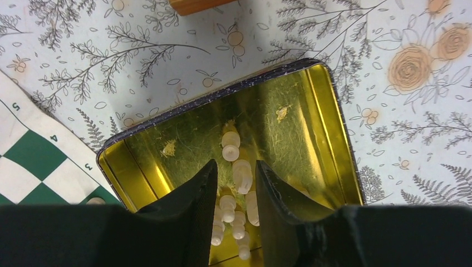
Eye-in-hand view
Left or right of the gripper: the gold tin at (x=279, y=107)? right
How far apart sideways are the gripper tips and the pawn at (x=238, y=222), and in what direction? 0.1 cm right
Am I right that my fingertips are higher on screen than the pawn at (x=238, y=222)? yes
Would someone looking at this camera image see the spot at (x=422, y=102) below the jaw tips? no
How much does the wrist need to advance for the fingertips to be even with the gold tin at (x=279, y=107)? around 7.2 cm
